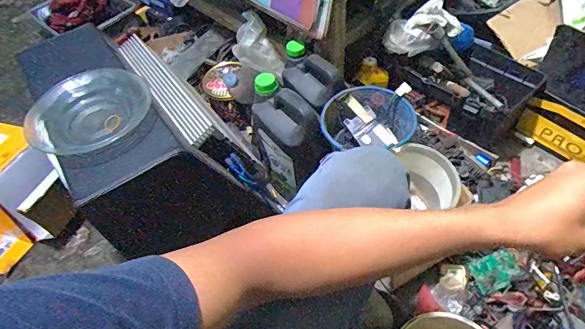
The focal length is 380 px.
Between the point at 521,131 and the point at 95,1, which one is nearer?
the point at 521,131

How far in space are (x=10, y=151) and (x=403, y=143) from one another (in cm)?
93.5

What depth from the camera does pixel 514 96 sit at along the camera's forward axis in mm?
961

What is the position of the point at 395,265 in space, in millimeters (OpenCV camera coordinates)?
(97, 95, 359)

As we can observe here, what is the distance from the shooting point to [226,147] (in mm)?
793

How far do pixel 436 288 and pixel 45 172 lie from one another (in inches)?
37.34

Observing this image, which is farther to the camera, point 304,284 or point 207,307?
point 304,284

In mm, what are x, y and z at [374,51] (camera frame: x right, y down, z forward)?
(220, -306, 1029)

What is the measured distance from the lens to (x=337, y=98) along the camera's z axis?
0.855 metres

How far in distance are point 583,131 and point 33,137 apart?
3.893 feet

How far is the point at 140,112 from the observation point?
68.8 cm

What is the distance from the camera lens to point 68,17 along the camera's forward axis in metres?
1.595

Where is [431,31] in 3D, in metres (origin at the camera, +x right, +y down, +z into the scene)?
(0.331, -0.317, 0.909)

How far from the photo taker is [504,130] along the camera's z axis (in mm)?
1008

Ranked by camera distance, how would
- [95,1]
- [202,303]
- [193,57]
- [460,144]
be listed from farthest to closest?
[95,1] → [193,57] → [460,144] → [202,303]

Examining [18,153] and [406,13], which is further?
[406,13]

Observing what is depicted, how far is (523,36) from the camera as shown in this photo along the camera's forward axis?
1001mm

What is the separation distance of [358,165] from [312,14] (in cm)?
50.9

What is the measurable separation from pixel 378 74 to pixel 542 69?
0.384m

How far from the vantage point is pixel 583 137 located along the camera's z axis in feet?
3.085

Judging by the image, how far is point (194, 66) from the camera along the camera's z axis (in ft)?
4.275

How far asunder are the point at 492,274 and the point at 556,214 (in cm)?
54.1

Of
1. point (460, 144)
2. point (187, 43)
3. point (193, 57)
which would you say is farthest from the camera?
point (187, 43)
